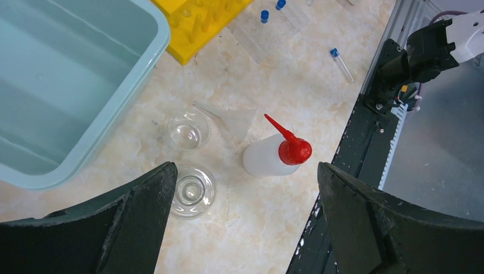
Across the image, toward the squeeze bottle, which way does the yellow holed rack located at (198, 17) need to go? Left or right?
right
Is the teal bin located at (83, 47) positioned right of where the gripper is?
no
The teal bin located at (83, 47) won't move. To reach it, does the squeeze bottle go up or down in the image?
up
What vertical direction in the picture is the yellow holed rack located at (198, 17) from the squeeze bottle, up or down?
up
